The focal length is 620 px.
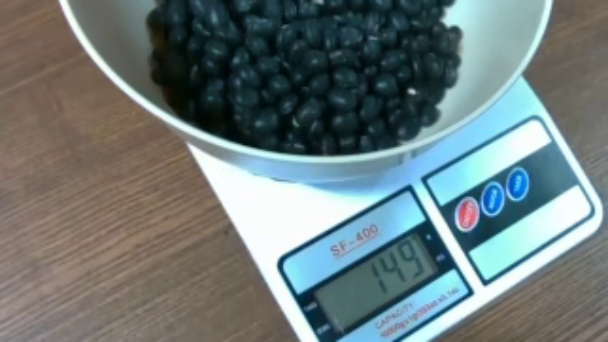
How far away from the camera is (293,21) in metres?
0.26

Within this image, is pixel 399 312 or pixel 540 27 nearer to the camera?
pixel 540 27

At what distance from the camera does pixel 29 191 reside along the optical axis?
0.29 metres

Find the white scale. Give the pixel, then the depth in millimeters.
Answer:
(423, 254), 262 millimeters

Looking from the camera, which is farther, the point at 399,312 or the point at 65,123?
the point at 65,123

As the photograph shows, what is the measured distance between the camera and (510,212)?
0.27m

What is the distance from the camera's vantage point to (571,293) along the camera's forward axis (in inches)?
10.76

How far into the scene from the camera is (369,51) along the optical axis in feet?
0.80

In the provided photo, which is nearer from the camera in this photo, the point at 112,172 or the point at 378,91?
the point at 378,91

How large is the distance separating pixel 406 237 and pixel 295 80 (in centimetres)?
8.2

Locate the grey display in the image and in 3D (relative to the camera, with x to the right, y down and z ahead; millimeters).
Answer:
[389, 274], at (37, 45, 260)

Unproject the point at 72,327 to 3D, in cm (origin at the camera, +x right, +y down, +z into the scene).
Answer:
(-9.5, 6.6, 26.9)

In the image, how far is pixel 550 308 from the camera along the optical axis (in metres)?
0.27

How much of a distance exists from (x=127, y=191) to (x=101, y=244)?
26 millimetres

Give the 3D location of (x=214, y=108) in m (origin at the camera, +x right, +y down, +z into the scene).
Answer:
(-0.032, -0.023, 0.239)

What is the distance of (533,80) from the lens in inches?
12.27

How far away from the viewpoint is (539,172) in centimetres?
27.2

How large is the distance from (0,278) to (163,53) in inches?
4.66

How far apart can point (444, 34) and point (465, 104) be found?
43mm
